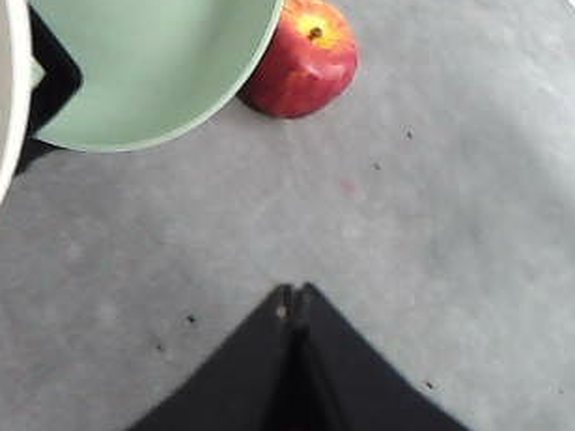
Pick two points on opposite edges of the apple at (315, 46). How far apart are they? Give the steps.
Physical size ≈ 7.5 cm
Opposite edges: (281, 117), (334, 8)
Size in the image = √((334 - 281)² + (117 - 8)²) = 121 px
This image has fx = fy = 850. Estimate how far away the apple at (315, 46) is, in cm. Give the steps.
Depth = focal length × physical size / size in the image = 850 × 7.5 / 121 = 52.7 cm
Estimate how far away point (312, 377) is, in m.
0.103
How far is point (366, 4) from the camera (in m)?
0.656
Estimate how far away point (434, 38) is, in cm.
68.9
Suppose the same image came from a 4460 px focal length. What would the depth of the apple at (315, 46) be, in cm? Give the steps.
Depth = focal length × physical size / size in the image = 4460 × 7.5 / 121 = 276.4 cm
